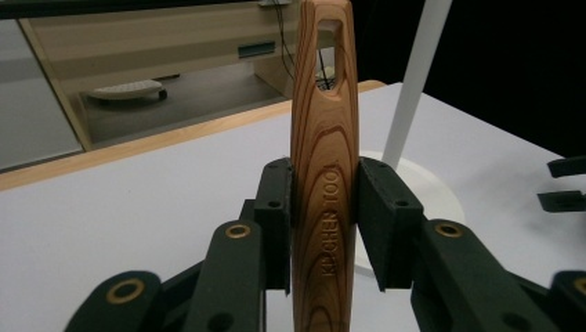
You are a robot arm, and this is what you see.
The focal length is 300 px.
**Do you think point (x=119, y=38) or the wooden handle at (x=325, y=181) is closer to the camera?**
the wooden handle at (x=325, y=181)

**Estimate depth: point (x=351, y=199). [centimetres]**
10.0 centimetres

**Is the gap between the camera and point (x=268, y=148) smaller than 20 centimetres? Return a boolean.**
false

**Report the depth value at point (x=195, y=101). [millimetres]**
1915 millimetres

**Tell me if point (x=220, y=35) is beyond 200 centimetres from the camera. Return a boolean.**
false

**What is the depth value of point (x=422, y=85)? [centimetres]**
28.1 centimetres

